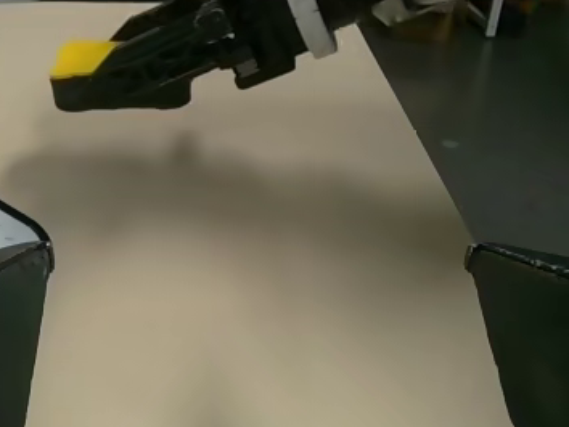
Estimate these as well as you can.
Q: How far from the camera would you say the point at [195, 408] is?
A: 19.8 centimetres
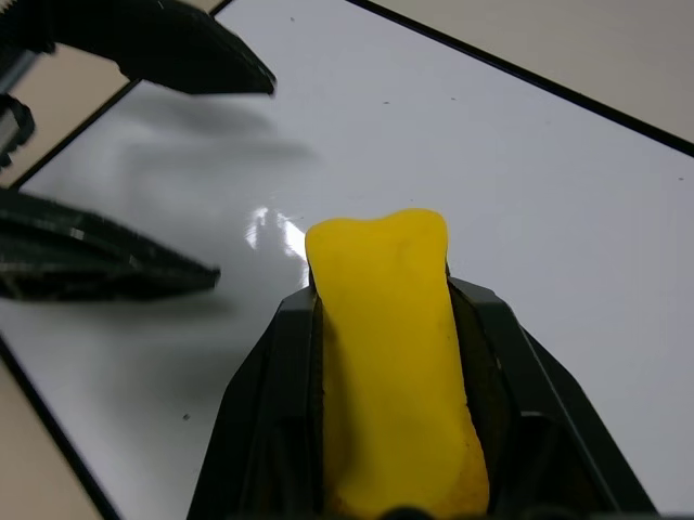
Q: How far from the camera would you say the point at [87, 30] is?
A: 13.1 centimetres
